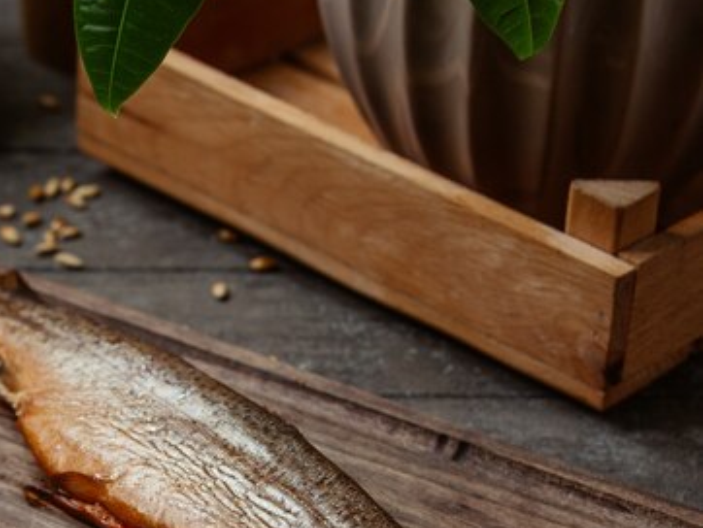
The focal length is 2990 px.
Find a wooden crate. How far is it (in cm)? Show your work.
Position in the image: (399, 212)
Endpoints: (78, 78), (690, 352)
Span in pixels = √((690 - 78)² + (352 - 78)²) = 671 px
Physical span ≈ 27.1 cm
Distance from the camera = focal length · physical span / span in pixels = 2990 · 27.1 / 671 = 120.8 cm
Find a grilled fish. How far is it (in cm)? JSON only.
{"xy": [216, 499], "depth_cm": 103.8}
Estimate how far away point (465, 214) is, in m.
1.17
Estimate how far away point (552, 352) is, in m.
1.16
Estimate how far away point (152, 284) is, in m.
1.26
